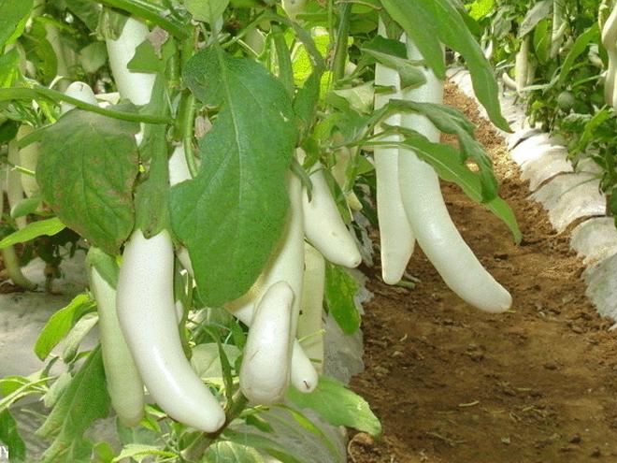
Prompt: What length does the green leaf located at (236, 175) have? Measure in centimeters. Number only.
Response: 21

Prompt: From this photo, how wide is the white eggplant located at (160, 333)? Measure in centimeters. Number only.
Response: 4

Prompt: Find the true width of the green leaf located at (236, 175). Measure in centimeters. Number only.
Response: 10

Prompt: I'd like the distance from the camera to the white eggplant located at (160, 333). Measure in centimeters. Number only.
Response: 122

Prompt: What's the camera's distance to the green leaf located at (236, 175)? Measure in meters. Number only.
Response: 1.21

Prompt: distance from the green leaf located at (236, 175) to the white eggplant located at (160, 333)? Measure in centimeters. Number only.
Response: 15

